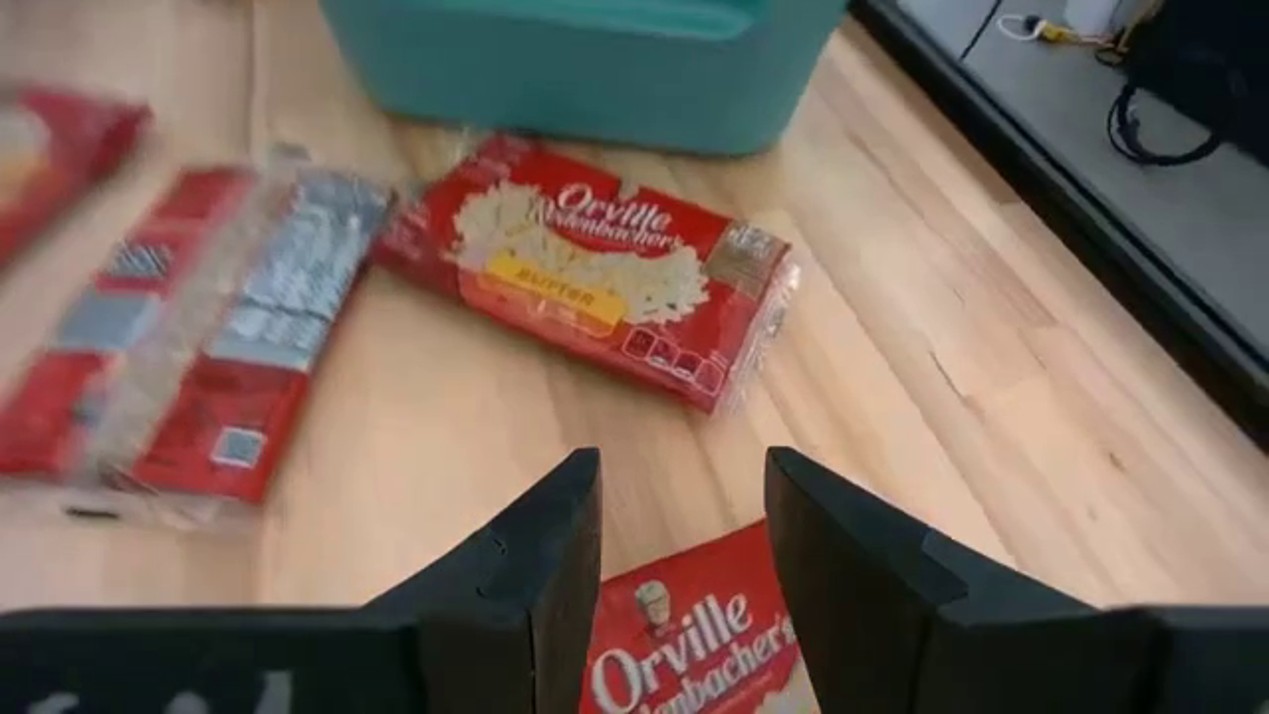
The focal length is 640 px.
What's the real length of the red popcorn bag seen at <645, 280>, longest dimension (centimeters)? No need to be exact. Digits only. 17
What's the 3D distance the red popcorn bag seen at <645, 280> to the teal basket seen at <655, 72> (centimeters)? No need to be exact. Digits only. 10
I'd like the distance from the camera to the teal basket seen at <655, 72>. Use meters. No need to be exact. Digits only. 0.29
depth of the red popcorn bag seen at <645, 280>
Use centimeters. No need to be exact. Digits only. 27
